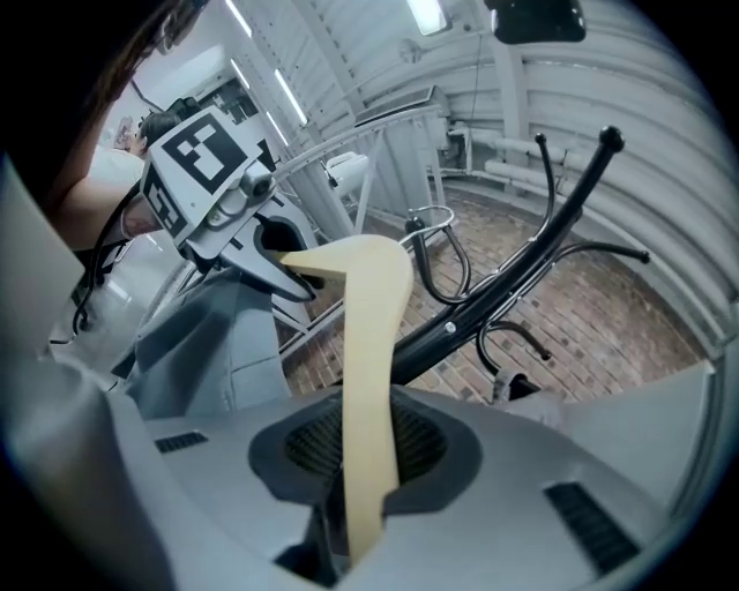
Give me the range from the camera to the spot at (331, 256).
14.0cm

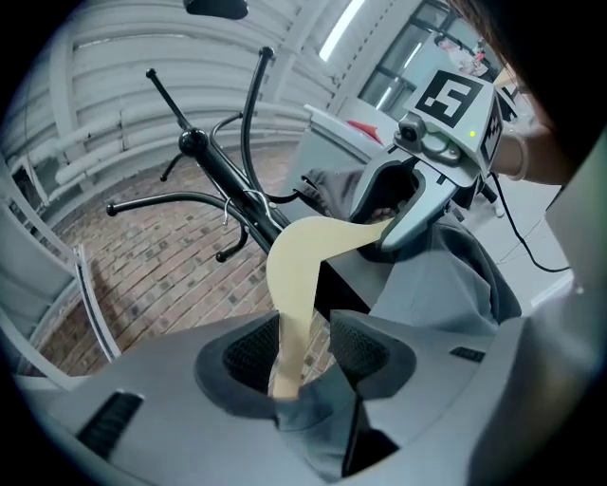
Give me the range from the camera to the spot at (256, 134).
131.3cm

